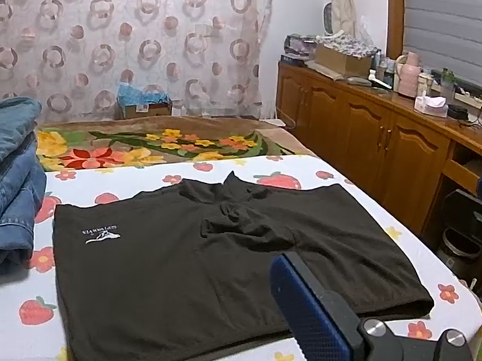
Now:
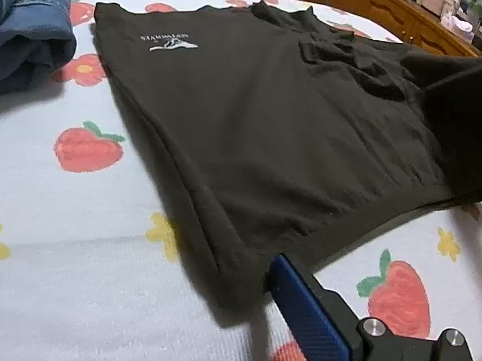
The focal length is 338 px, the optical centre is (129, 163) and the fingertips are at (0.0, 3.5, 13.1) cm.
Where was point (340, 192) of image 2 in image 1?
[176, 337]
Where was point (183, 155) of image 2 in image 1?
[75, 321]
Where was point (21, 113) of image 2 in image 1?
[4, 289]
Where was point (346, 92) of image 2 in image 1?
[218, 262]
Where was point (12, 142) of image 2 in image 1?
[0, 308]
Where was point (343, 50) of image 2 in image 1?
[233, 220]
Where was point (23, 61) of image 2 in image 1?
[3, 259]
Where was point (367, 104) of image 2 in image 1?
[237, 267]
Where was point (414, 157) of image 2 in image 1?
[270, 302]
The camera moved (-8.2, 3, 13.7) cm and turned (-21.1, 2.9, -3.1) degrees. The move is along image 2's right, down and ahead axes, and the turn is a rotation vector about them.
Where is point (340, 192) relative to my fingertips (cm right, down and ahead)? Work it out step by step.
In image 1: (176, 337)
Lens distortion: too large to triangulate
Depth: about 14.1 cm
Right of the camera: about 10.3 cm
Down from the camera: about 1.4 cm
From the fingertips = (right, down, depth) - fingertips = (10.3, 1.4, 14.1) - (0.0, 3.5, 13.1) = (10.3, -2.1, 1.0) cm
Between the fingers? no
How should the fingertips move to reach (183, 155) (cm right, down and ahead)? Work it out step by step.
In image 1: (75, 321)
Lens distortion: large, but it has little effect on this depth
With the camera's turn undone = (75, 321) rotated by (21.1, -2.9, 3.1) degrees = (58, 184)
Shift in x = 58 - 183 = -125 px
Pixels from centre = 58 - 129 = -71 px
Depth = (focal length * move right - pixels from centre * move ahead) / shift = (338 * (-8.2) - (-71) * 13.7) / (-125) = (-2771.6 - (-972.7)) / (-125) = -1798.9 / (-125) = 14.4 cm
Right of the camera = (x - centre x) * depth / focal length = (183 - 129) * 14.4 / 338 = 2.3 cm
Down from the camera = (y - centre y) * depth / focal length = (155 - 163) * 14.4 / 338 = -0.3 cm
From the fingertips = (right, down, depth) - fingertips = (2.3, -0.3, 14.4) - (0.0, 3.5, 13.1) = (2.3, -3.8, 1.3) cm
Between the fingers? no
